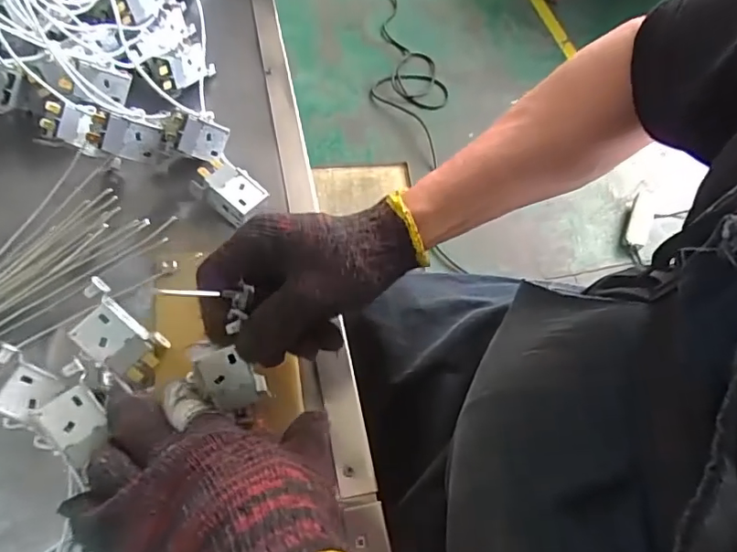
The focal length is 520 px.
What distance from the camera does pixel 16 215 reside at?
18.16 inches

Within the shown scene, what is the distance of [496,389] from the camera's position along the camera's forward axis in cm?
34.0

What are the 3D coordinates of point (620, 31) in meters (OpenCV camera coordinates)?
(0.166, -0.161, 0.344)

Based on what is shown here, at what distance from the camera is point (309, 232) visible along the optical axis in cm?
30.9

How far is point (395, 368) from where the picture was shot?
46.4 centimetres

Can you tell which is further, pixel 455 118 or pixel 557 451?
pixel 455 118

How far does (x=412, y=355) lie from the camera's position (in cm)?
47.0

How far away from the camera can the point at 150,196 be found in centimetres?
47.0

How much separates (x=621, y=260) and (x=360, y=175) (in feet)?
2.407

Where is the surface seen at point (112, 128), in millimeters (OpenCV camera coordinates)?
(-190, -109, 386)

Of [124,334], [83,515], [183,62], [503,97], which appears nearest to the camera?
[83,515]

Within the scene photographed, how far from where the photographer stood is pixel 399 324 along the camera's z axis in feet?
1.585

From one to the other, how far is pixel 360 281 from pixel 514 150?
0.438 ft

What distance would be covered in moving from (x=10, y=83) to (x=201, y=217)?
7.53 inches

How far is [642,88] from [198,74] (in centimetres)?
39.0

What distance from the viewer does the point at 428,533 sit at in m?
0.396

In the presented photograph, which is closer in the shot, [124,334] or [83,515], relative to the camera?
[83,515]

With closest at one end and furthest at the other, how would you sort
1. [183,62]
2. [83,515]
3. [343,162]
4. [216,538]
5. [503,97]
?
[216,538]
[83,515]
[183,62]
[343,162]
[503,97]

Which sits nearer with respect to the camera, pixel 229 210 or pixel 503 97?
pixel 229 210

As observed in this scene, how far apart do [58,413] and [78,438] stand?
0.019 metres

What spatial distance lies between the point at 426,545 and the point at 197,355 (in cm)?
22.6

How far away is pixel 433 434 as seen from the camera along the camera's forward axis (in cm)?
44.8

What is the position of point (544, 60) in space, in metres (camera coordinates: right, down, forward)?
(0.574, -0.703, 1.705)
